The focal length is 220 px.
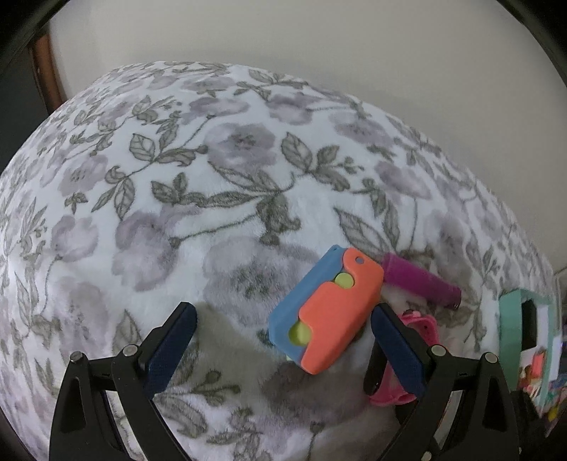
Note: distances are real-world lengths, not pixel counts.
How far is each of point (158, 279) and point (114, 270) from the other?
3.6 cm

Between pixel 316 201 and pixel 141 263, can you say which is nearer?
pixel 141 263

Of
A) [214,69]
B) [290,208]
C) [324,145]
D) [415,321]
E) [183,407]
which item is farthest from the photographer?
[214,69]

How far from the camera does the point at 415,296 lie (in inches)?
5.25

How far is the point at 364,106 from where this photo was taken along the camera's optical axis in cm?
23.7

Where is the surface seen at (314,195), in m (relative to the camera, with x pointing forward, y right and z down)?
(0.155, 0.023, -0.035)

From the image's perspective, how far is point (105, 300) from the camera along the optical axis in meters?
0.100

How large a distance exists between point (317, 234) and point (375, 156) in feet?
0.385

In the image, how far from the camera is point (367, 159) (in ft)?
0.609

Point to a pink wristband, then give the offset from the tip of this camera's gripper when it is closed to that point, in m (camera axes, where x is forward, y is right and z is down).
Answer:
[422, 326], offset (-0.015, 0.093, 0.020)

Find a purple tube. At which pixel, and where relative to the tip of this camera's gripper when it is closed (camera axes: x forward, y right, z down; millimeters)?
[422,282], offset (-1, 98, -8)

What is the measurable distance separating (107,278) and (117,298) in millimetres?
17

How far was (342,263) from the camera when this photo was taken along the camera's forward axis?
0.116 meters

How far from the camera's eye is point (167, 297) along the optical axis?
0.111m

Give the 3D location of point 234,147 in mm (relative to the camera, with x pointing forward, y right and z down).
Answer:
(167, -41, -80)

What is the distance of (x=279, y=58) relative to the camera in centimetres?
25.0

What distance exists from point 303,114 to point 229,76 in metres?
0.142

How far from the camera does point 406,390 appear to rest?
0.205 feet

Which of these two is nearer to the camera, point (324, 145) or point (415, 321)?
point (415, 321)

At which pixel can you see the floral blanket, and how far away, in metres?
(177, 177), 0.147 metres
